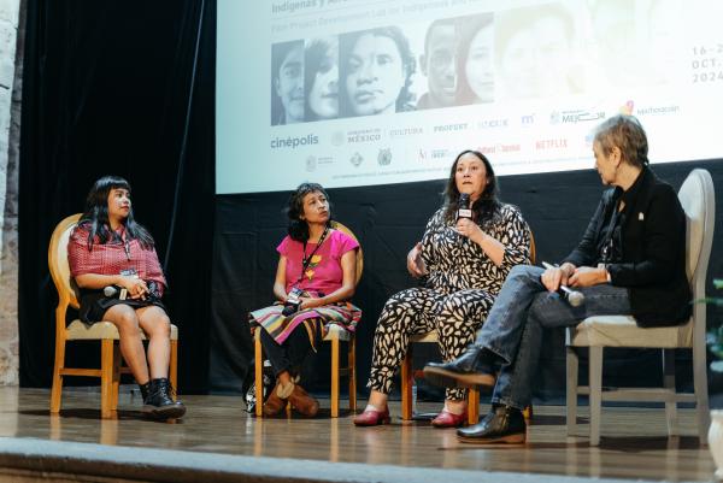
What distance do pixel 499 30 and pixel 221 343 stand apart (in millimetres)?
2251

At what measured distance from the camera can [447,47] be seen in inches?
182

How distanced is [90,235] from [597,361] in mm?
2207

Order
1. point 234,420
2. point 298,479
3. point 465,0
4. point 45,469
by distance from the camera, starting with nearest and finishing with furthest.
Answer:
1. point 298,479
2. point 45,469
3. point 234,420
4. point 465,0

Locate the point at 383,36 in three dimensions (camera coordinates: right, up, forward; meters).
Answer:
(0.11, 1.00, 4.80)

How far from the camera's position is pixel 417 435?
3111 mm

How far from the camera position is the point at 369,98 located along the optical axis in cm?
485

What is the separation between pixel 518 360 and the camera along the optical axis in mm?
2828

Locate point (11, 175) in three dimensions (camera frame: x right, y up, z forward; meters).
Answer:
(-2.01, 0.38, 5.64)

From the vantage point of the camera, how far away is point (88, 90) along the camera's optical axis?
218 inches

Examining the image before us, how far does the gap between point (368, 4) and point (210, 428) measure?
2.43 metres

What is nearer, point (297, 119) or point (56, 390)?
point (56, 390)

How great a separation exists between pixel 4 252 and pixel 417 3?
2.74 metres

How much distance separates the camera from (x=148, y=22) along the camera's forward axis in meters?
5.52

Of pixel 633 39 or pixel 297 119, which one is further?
pixel 297 119

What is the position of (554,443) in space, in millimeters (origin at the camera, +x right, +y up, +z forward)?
(554, -580, 2809)

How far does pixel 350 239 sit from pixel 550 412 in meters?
1.13

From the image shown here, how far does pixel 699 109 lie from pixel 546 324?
1629 mm

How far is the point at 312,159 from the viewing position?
500 centimetres

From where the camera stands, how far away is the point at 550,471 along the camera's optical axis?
208cm

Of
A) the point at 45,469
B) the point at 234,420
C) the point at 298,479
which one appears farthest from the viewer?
the point at 234,420

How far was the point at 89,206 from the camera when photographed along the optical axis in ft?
13.6
